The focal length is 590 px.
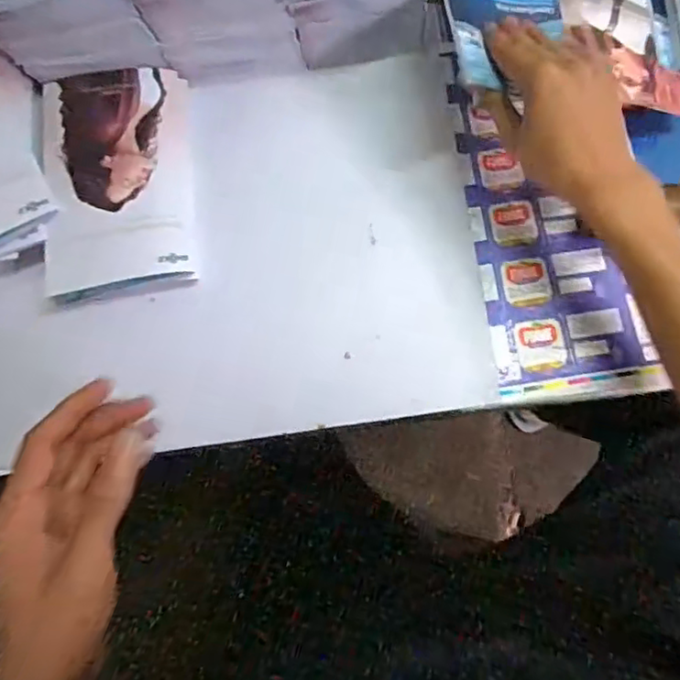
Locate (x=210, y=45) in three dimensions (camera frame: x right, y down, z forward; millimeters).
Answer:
(-102, -238, 451)

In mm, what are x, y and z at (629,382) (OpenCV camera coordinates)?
(209, 28, 414)

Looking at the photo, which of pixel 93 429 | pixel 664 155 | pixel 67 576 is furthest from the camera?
pixel 664 155

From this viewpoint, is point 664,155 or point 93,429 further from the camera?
point 664,155

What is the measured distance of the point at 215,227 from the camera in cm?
46.5

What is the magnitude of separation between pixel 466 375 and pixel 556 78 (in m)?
0.22

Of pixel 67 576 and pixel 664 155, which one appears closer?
pixel 67 576

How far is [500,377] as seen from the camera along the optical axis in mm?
433

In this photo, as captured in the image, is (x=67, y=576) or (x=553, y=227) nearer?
(x=67, y=576)

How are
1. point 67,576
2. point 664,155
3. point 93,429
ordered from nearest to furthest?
point 67,576 → point 93,429 → point 664,155

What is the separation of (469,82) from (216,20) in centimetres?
20.1

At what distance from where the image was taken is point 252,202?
470 millimetres

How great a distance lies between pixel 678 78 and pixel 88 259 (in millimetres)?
486

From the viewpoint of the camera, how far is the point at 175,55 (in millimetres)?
464

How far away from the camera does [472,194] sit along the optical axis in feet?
1.49

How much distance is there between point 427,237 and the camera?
1.496 feet

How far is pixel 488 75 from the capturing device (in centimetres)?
37.0

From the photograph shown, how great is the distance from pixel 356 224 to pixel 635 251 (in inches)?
8.41

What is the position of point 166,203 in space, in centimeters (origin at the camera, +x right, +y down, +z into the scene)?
(-12.8, -10.9, 45.8)

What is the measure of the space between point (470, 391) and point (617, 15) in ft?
1.06

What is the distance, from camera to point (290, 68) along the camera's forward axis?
0.49 metres

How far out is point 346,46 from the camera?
0.45m

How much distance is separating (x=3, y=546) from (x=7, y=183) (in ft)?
0.83
